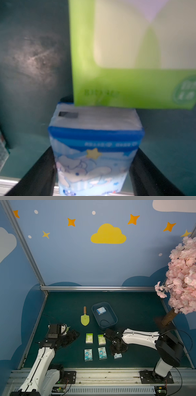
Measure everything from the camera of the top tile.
Query: What is the distance that the fingertips are from the glossy lime-green pack located at <138, 44> (cm)?
Result: 8.6 cm
